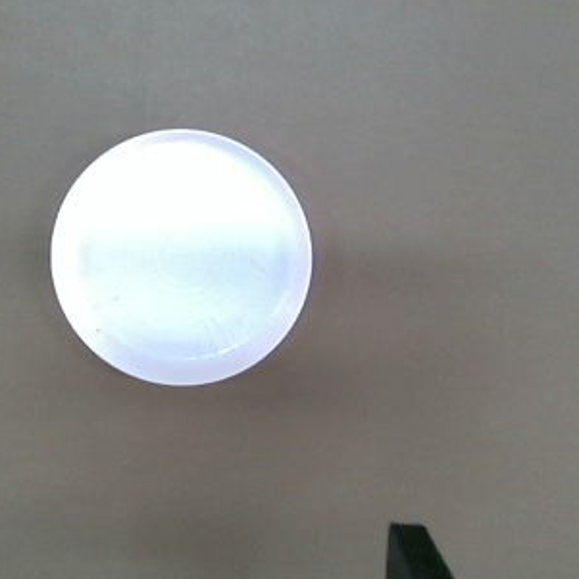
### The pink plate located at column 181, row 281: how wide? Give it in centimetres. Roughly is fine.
I'd put it at 19 centimetres.

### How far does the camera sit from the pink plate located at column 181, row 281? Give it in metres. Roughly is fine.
I'd estimate 0.55 metres.

